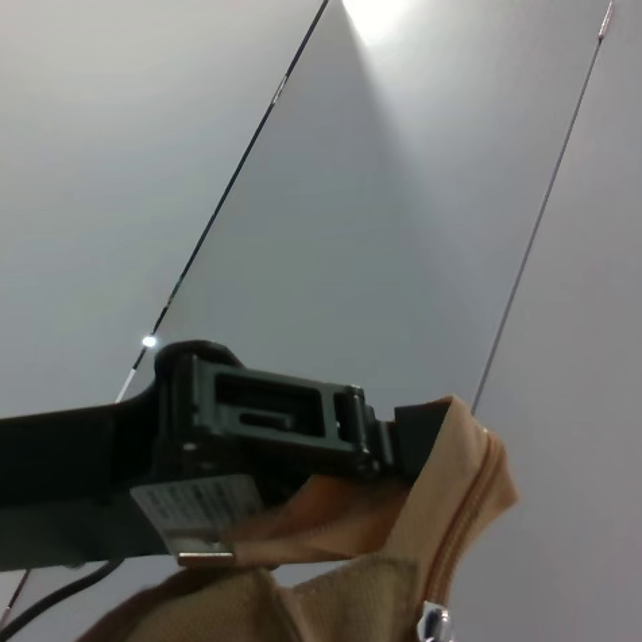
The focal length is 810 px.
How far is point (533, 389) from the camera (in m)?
0.570
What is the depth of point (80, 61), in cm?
84.9
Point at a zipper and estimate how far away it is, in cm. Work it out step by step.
Pixel: (452, 546)
Endpoints: (431, 601), (497, 440)
Size in pixels = √((497 - 431)² + (601 - 440)²) = 174 px
Real size ≈ 4.0 cm
Distance = focal length · real size / size in pixels = 810 · 4.0 / 174 = 18.6 cm
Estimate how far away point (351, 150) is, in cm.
87.0
